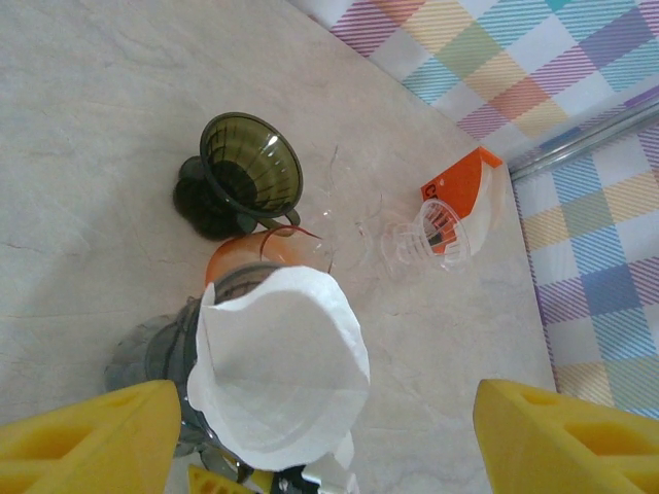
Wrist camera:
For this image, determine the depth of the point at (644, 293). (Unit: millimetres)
The point at (644, 293) sits about 748 millimetres away.
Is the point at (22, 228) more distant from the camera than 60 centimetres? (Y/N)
N
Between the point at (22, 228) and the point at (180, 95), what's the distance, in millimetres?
Around 217 millimetres.
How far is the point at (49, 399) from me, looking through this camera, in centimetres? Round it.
Its depth is about 28 centimetres.
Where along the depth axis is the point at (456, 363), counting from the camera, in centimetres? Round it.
Maybe 60 centimetres.
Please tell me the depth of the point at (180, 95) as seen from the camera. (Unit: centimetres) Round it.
Estimated at 44 centimetres.
